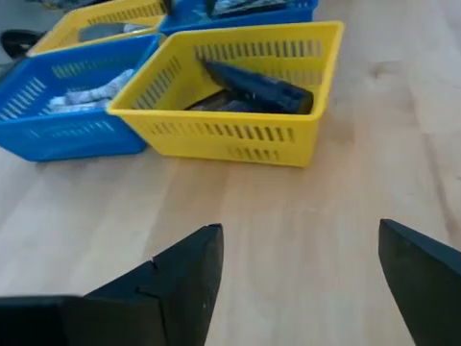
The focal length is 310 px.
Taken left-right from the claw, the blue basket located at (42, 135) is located 19.8 cm to the left.
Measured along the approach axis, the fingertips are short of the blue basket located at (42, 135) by 15.2 cm.
